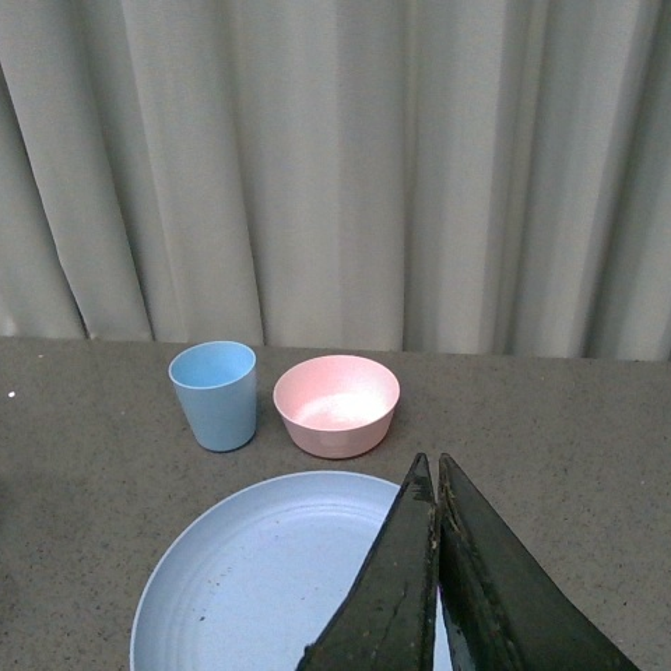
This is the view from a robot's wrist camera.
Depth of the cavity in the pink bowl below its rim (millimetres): 44
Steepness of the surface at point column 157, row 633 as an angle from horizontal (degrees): 44
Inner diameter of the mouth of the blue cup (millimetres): 74
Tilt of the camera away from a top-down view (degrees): 60
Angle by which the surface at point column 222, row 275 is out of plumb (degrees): 5
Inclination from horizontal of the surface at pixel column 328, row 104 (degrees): 88
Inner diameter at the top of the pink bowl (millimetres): 120
